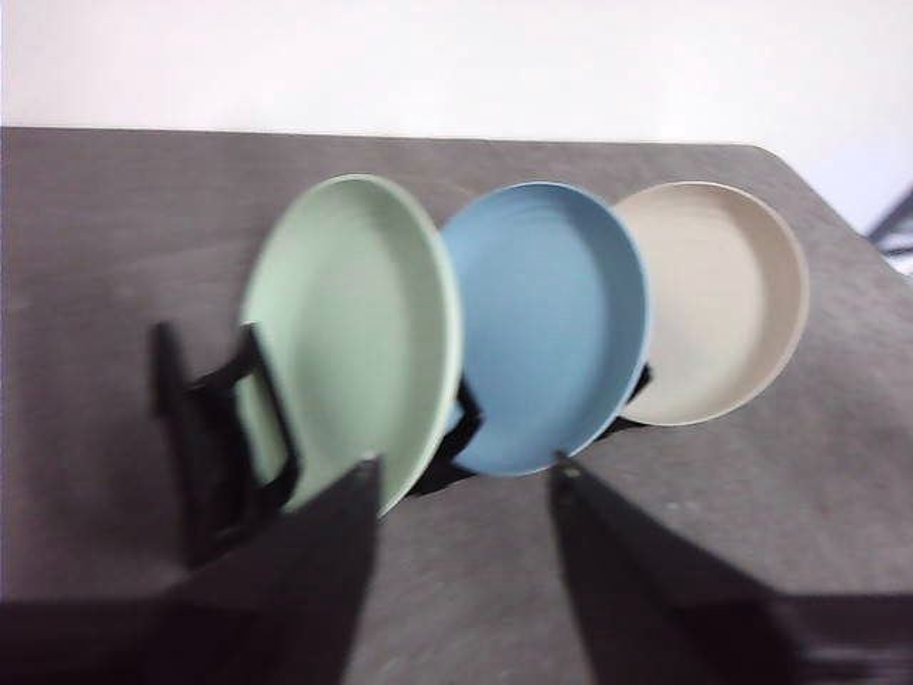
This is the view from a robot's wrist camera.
the light blue plate seen at (547, 263) lateral position vs fingertips = 5.6cm to the right
remaining end effector advance to the green plate seen at (350, 300) = 27.2cm
sideways move to the beige plate seen at (728, 271) = 20.9cm to the right
left or right from the jaws to the green plate seen at (350, 300) = Left
